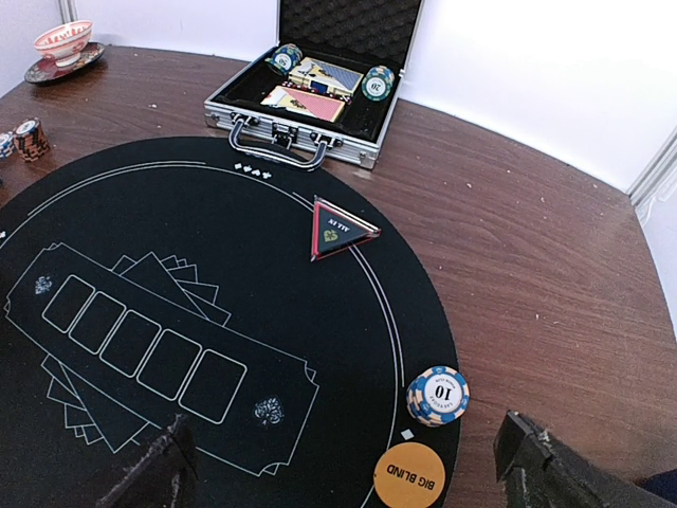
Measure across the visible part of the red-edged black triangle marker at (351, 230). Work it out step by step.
Real size ~ 5.9 cm
Edge pixels: (313, 228), (380, 232)
Size in pixels = sqrt((380 - 313)**2 + (232 - 228)**2) = 67 px
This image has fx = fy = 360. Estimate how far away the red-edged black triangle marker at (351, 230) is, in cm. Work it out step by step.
Distance from the camera = focal length * real size / size in pixels = 360 * 5.9 / 67 = 31.7 cm
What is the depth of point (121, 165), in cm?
32.5
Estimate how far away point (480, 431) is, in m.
0.23
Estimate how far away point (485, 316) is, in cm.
29.1
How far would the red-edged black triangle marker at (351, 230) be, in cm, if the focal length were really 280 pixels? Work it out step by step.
Distance from the camera = focal length * real size / size in pixels = 280 * 5.9 / 67 = 24.7 cm
